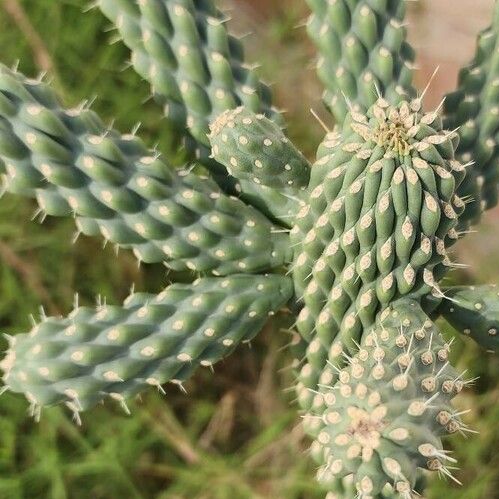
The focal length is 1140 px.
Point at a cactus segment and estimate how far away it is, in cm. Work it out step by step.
Pixel: (372, 223)
Endpoints: (314, 367), (418, 103)
Size in the image = √((418 - 314)² + (367 - 103)²) = 284 px
Physical size ≈ 9.0 cm
Depth = focal length × physical size / size in the image = 1140 × 9.0 / 284 = 36.1 cm
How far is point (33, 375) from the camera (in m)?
0.373
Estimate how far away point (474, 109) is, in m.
0.422
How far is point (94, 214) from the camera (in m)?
0.379
